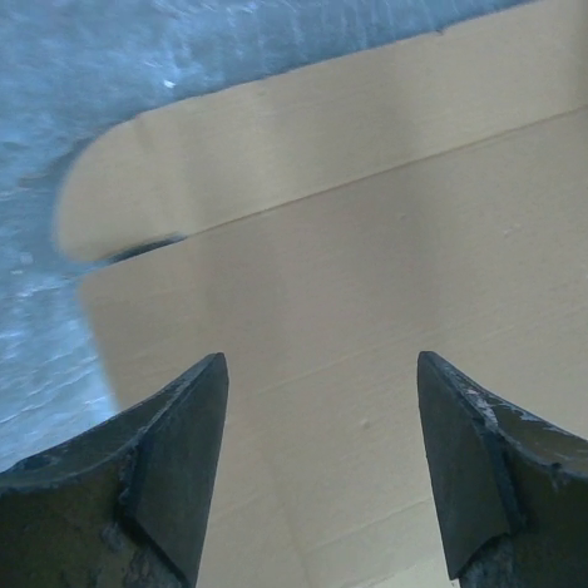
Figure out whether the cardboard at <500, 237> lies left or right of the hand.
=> Looks like right.
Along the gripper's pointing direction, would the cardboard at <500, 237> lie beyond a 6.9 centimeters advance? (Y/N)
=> Y
